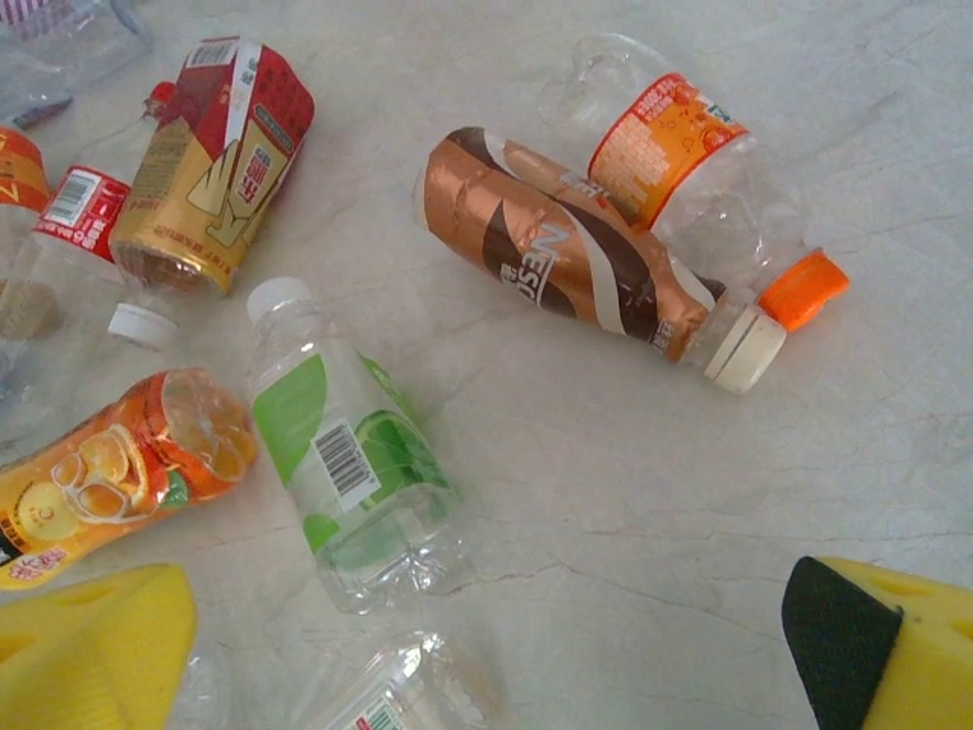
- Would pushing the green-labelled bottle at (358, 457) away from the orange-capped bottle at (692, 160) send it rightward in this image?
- No
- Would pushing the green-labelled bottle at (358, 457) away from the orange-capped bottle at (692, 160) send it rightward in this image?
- No
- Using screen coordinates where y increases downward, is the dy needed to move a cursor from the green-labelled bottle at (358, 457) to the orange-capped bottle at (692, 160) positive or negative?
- Negative
